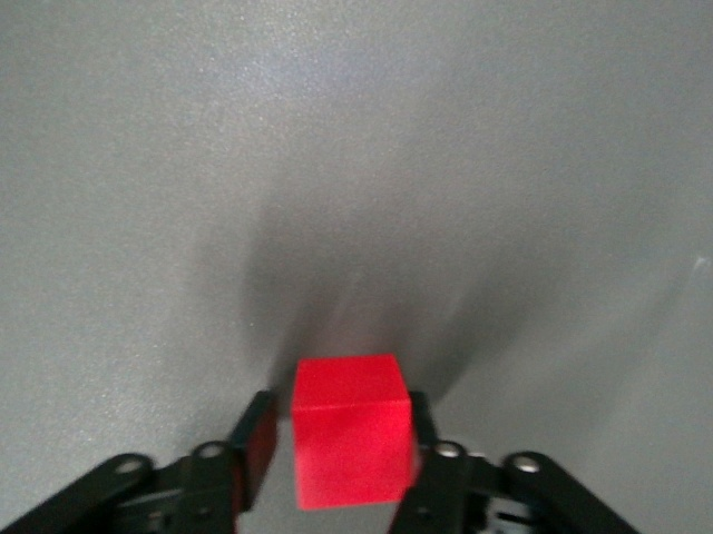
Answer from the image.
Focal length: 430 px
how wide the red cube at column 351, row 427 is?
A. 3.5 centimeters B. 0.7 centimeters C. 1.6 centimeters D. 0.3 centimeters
A
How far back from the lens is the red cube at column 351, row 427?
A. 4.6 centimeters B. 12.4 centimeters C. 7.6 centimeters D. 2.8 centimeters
B
